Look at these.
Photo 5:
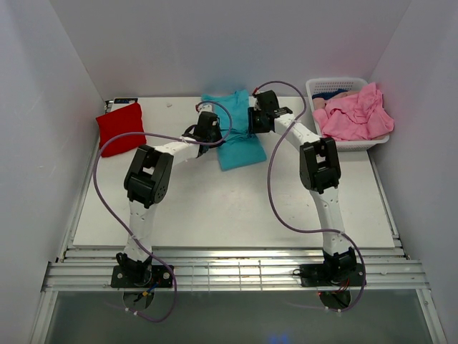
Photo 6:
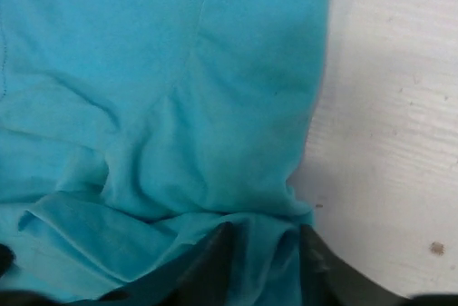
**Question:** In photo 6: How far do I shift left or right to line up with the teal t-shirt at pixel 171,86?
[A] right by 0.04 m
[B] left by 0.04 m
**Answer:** [B]

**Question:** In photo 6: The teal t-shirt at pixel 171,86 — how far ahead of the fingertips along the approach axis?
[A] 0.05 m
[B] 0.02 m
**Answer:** [A]

